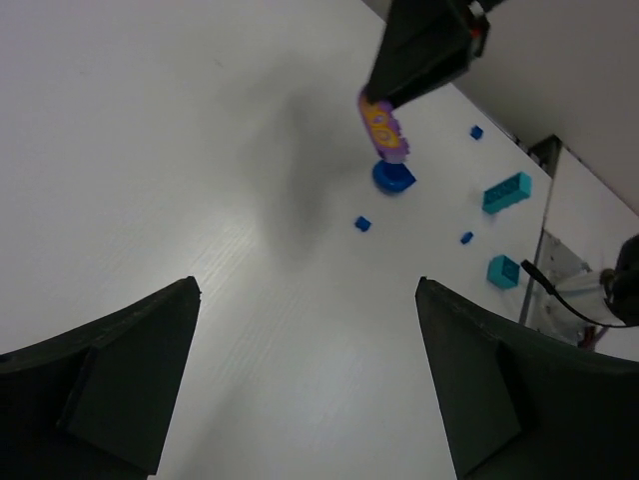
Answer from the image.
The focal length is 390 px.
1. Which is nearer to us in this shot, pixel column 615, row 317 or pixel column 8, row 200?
pixel column 8, row 200
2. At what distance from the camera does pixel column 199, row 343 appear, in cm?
33
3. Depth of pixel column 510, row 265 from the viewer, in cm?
50
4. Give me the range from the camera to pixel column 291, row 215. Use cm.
40
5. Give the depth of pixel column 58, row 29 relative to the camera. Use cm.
36
